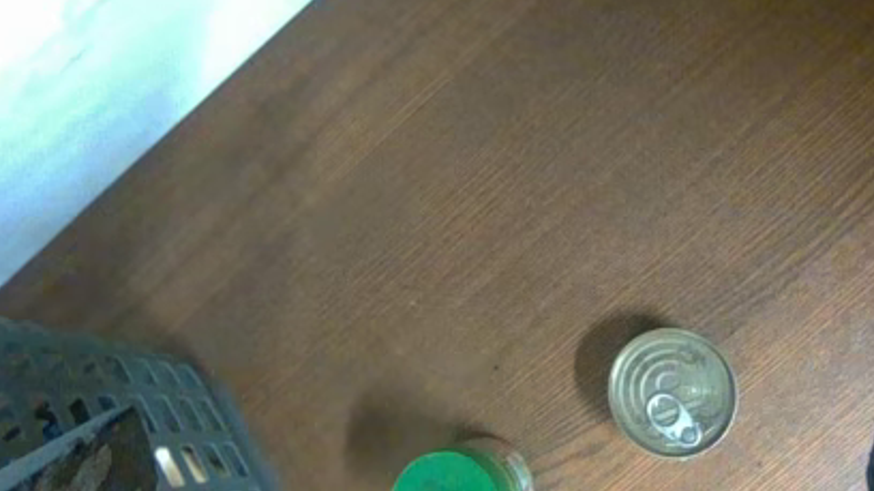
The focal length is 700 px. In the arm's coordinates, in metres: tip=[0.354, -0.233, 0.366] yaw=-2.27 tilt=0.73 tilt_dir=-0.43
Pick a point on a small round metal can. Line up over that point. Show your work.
Small round metal can: at (673, 382)
Going straight down, the gripper lands at: (650, 393)
Gap right in the image ~ 0.014 m
Gap up in the image ~ 0.007 m
Image right, in the arm's axes = (cos(yaw), sin(yaw)) = (cos(-2.27), sin(-2.27)) = (-0.644, -0.765)
Image up, in the arm's axes = (-sin(yaw), cos(yaw)) = (0.765, -0.644)
Move = gap right * image right + gap up * image up = 0.014 * (-0.644, -0.765) + 0.007 * (0.765, -0.644) = (-0.004, -0.015) m
New position = tip + move = (0.354, -0.233) + (-0.004, -0.015) = (0.350, -0.248) m
Distance to move = sqrt((-0.004)**2 + (-0.015)**2) = 0.016 m
Lined up before the move (within 0.02 m)? 0.016 < 0.02, so yes
